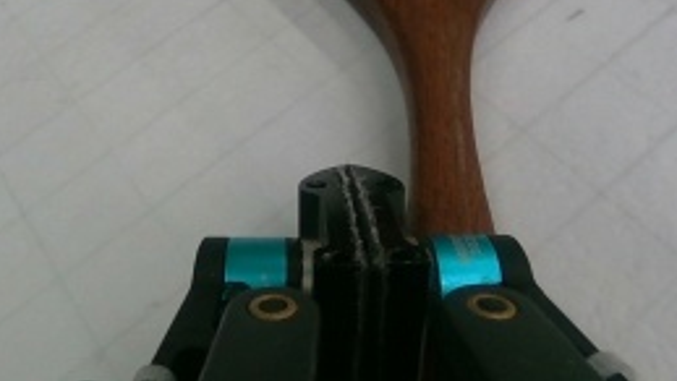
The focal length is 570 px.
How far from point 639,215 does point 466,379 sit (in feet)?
0.23

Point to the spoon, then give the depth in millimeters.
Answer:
[427,1], 118 millimeters

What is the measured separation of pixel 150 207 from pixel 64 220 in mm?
20

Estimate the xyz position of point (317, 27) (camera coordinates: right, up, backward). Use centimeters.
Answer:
(-0.5, 4.0, -14.0)

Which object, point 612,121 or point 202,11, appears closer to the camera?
point 612,121

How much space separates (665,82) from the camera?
0.410 feet

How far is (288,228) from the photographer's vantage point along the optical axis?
0.12 metres

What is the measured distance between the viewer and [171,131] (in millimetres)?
129

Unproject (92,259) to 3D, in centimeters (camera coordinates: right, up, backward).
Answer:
(-5.2, -1.5, -11.6)

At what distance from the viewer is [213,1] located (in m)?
0.15

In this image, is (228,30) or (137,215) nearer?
(137,215)

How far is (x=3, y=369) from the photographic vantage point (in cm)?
10.7

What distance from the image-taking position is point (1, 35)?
0.486 feet

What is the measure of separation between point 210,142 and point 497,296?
0.08 m

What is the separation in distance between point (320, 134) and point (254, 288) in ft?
0.21

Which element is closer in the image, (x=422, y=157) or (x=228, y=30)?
(x=422, y=157)

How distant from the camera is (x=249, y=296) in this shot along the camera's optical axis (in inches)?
2.51

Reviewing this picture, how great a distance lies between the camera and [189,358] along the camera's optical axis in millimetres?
65
